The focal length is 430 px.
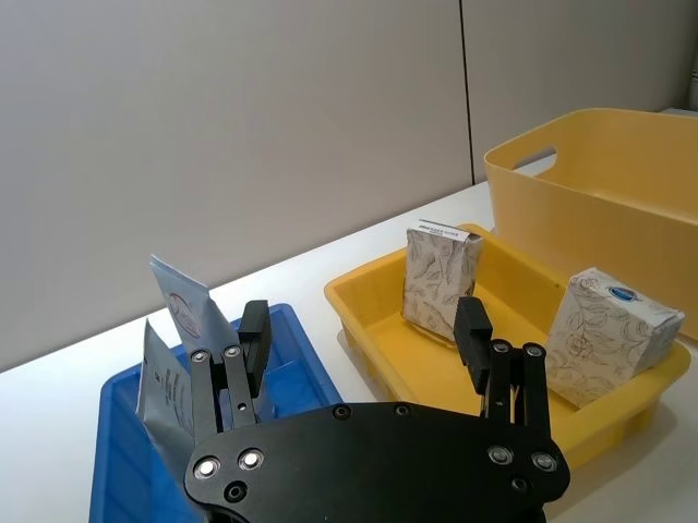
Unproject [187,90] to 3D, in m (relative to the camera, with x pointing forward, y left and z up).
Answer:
(0.467, 0.176, 0.188)

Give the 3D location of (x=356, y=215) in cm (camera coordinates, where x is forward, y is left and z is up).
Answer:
(64.6, -1.2, 7.1)

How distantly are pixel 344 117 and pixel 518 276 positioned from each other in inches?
12.10

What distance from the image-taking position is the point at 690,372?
1.227ft

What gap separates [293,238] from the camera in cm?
61.2

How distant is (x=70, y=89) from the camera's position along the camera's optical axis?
0.417m

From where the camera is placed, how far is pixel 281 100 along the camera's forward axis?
521 mm

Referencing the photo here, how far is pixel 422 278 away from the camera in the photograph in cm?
41.0

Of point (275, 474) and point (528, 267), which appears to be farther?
point (528, 267)

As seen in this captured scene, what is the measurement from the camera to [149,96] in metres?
0.452

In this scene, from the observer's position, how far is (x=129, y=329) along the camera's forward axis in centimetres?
53.7

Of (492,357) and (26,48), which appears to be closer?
(492,357)

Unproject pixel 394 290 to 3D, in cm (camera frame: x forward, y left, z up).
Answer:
(46.2, -5.0, -3.0)

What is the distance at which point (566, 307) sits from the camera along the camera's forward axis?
31.1 cm

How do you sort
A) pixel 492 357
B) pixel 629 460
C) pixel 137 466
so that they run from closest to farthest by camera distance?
pixel 492 357
pixel 629 460
pixel 137 466

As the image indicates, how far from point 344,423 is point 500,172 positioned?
1.300ft

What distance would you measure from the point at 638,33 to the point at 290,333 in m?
0.760

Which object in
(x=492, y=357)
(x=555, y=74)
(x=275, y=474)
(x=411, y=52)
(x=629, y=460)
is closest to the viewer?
(x=275, y=474)

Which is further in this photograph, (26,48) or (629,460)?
(26,48)

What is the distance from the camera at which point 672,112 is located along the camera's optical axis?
80.0 cm

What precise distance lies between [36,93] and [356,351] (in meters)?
0.401

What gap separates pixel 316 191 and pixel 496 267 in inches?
10.67

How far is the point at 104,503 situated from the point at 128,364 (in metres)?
0.215
